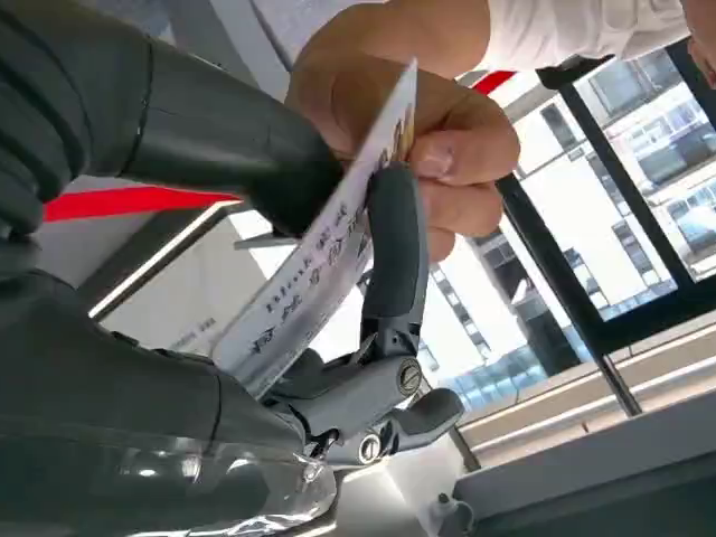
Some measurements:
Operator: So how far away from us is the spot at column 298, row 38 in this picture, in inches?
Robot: I'd say 90.1 in.
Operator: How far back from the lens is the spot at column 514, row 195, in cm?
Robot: Maybe 344.9 cm.
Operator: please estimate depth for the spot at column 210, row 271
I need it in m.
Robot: 3.309 m or so.
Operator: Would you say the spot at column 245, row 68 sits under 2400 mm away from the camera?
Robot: Yes.
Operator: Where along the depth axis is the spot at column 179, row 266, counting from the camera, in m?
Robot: Roughly 3.378 m from the viewpoint.
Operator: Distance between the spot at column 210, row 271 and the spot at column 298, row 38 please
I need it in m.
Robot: approx 1.663 m
